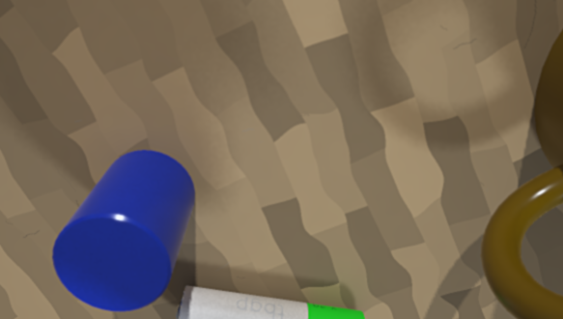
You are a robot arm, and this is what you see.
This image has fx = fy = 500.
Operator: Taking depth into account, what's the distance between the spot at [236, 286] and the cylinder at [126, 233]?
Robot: approximately 2.7 inches
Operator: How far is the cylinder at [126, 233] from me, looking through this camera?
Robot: approximately 4.8 inches
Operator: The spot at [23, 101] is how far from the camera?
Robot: approximately 6.1 inches
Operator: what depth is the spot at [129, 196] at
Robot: approximately 5.1 inches
